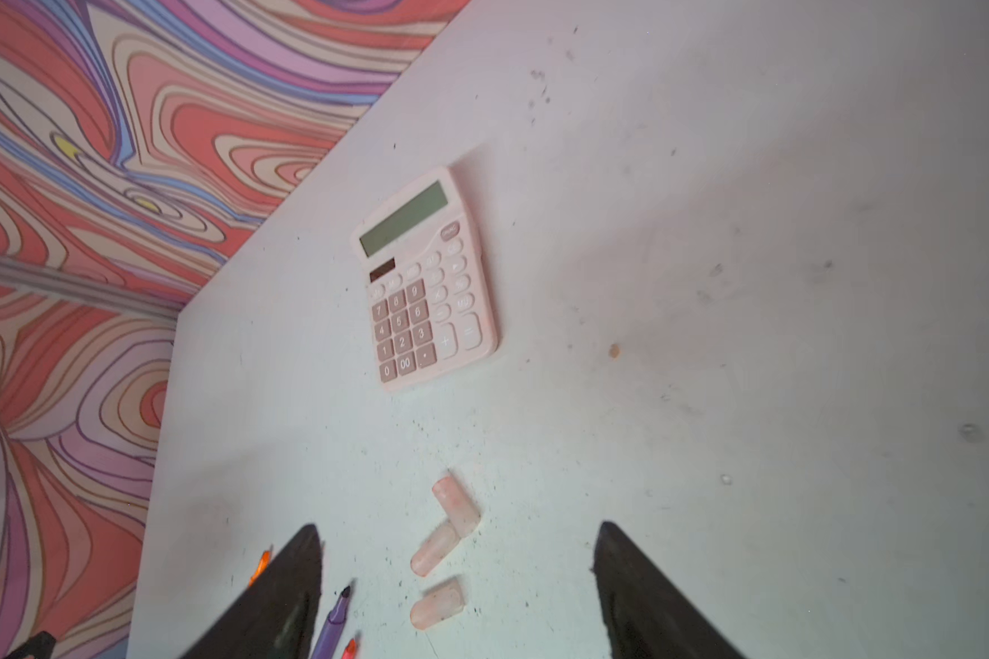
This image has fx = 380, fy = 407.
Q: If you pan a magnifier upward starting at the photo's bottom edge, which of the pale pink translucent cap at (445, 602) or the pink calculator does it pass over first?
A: the pale pink translucent cap
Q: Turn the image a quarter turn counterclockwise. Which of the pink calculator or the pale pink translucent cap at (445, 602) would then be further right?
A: the pale pink translucent cap
